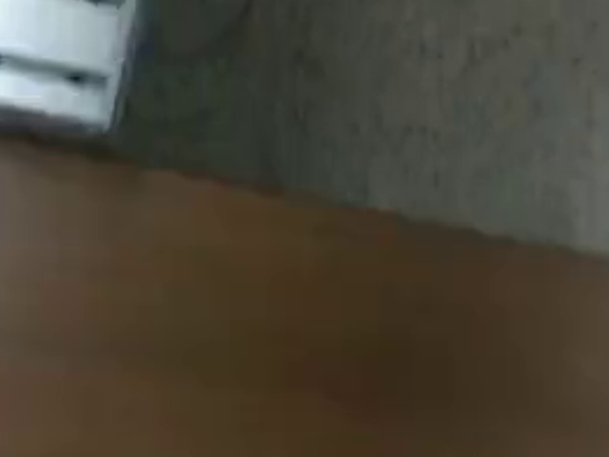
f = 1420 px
Next, the distance between the spot at (138,227) and the spot at (451,47). Answer in m. Just the number.
=> 0.83
Measure the straight-line distance from the spot at (283,388) to the spot at (430,204). Answer in m. Just the number.
=> 0.79
Does the spot at (206,143) or the spot at (283,388) sit farther from the camera?
=> spot at (206,143)
Which is at less depth: the spot at (451,47) or the spot at (138,227)?
=> spot at (138,227)
Between the spot at (19,411) and the spot at (540,166), what's the distance, in m? Just the number.
=> 0.88
